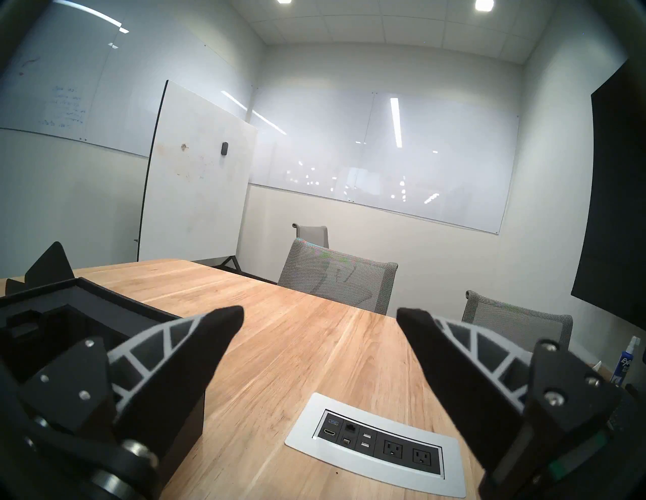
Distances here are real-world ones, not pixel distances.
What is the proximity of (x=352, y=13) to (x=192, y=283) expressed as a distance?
9.179ft

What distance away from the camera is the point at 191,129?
6.316ft

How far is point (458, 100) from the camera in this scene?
2208 millimetres

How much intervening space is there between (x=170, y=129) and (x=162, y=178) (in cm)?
38.5

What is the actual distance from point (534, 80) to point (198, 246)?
348.1 centimetres

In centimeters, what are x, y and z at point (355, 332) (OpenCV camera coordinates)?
(10.0, 24.7, 66.5)

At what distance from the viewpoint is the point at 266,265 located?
2953mm

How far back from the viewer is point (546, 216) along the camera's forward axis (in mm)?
1406

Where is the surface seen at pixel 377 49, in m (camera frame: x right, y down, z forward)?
(0.635, -2.127, 2.431)

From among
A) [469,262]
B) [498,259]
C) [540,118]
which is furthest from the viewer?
[469,262]

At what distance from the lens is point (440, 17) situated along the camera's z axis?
5.811 ft

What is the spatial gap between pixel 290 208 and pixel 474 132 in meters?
2.069

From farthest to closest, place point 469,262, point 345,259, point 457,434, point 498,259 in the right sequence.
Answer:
point 469,262, point 498,259, point 345,259, point 457,434

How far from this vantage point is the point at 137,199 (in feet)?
6.163

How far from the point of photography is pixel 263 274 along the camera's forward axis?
2.971m

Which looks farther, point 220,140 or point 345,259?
point 220,140

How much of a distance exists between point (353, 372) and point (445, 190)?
2287mm

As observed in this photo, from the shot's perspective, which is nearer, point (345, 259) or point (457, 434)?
point (457, 434)

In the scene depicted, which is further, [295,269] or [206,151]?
[206,151]

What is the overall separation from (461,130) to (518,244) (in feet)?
4.011

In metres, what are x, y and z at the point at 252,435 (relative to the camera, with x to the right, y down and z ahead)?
(-0.087, 0.253, 0.286)

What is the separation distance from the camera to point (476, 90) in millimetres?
2142

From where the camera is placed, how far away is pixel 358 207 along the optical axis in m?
2.575
